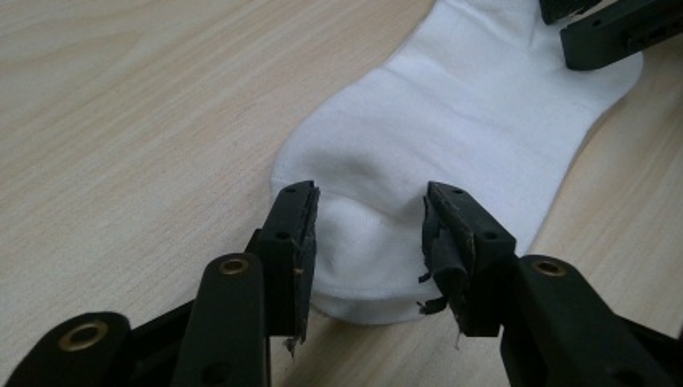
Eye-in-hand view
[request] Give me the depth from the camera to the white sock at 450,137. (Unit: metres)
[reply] Estimated at 0.123 m.
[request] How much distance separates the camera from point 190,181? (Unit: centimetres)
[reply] The depth is 11.8 cm.
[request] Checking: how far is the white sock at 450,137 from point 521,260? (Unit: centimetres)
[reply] The distance is about 6.4 cm.
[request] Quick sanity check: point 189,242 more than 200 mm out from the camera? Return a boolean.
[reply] false
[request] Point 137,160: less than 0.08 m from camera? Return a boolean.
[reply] false
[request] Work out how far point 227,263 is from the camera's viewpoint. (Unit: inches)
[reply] 2.7 in or so.
